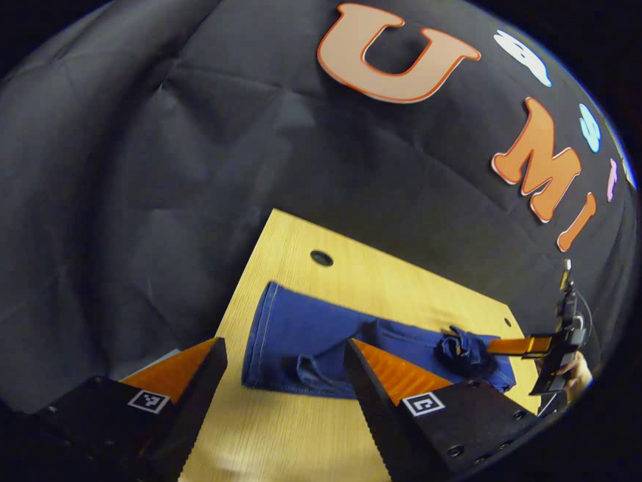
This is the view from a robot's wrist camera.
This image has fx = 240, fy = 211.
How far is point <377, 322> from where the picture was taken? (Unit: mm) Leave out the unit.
433
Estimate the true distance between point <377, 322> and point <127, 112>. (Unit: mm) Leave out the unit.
684
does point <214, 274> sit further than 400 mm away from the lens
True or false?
true
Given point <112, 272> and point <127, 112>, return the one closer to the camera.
point <127, 112>
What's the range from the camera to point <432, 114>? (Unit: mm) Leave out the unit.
424
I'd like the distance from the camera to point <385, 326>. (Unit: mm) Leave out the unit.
436
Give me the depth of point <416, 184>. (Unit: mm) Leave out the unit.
559
